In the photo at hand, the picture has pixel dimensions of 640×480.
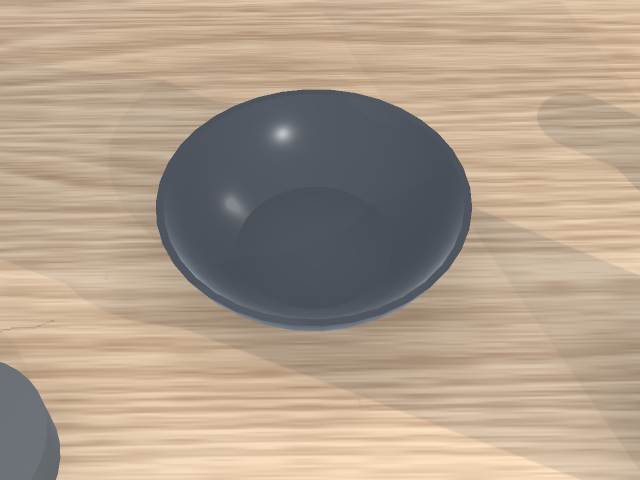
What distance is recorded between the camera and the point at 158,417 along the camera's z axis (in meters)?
0.324

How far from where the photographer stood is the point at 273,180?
0.387 m

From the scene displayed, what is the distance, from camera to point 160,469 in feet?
1.021

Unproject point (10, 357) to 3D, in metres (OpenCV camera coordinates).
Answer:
(-0.118, 0.045, 0.340)

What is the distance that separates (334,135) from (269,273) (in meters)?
0.071

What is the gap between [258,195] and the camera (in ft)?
1.259

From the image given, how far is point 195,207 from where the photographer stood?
36.3 centimetres

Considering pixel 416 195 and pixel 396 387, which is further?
pixel 416 195

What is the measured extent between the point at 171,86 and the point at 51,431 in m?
0.193

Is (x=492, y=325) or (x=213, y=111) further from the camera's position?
(x=213, y=111)

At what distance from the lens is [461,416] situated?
323mm

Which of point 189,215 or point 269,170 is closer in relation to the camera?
point 189,215

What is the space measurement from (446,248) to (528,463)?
0.083 m

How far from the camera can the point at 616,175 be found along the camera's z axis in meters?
0.398

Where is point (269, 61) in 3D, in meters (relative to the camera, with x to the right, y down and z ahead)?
(-0.025, -0.090, 0.449)

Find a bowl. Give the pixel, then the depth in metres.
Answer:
(313, 209), 0.381 metres

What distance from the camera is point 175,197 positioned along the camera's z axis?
0.353 meters

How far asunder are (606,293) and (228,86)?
0.203m
